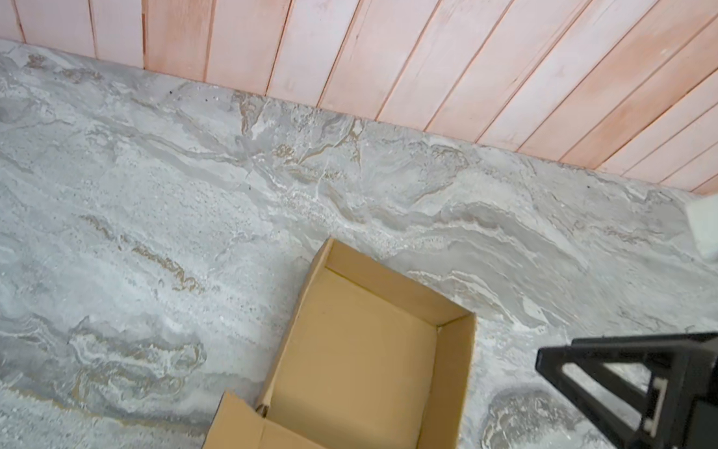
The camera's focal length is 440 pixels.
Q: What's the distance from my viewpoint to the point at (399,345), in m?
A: 0.426 meters
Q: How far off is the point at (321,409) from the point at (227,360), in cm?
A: 8.9 centimeters
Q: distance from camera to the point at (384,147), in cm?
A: 54.8 centimeters
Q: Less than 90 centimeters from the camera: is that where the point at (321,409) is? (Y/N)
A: Y
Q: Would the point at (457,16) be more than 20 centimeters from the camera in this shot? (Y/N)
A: Y
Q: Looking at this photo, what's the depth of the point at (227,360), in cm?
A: 35.2 centimeters
